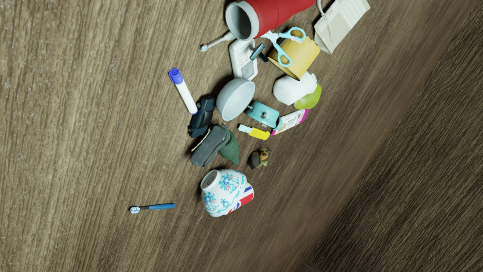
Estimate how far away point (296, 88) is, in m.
1.098
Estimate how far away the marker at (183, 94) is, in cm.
81.9
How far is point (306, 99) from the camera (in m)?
1.247
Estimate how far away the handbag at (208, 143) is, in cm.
97.5
